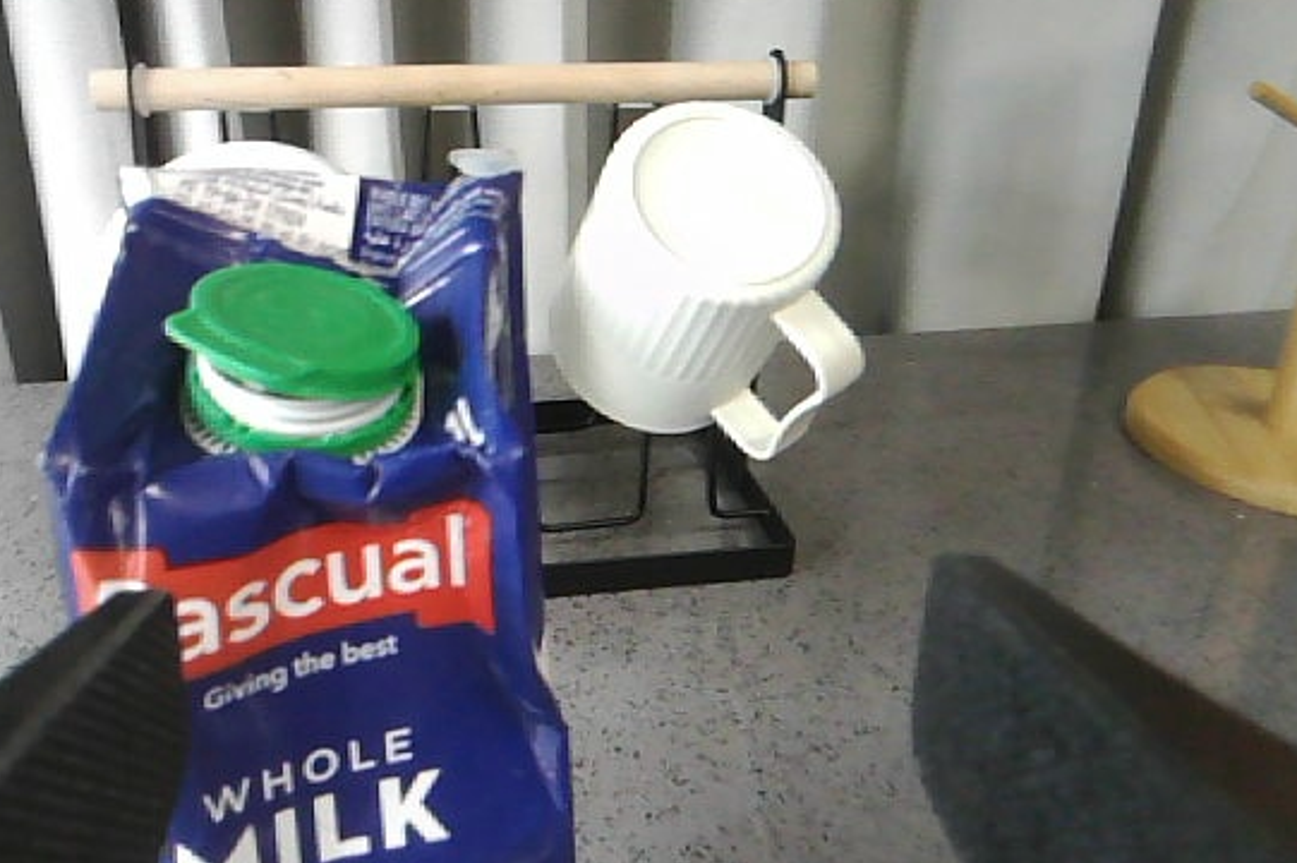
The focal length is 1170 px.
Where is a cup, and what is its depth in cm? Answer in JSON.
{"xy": [706, 238], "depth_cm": 35.2}
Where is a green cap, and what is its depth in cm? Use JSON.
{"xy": [296, 332], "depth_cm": 15.0}
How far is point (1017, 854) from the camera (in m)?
0.088
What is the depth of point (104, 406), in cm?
14.5
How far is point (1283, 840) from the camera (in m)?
0.065
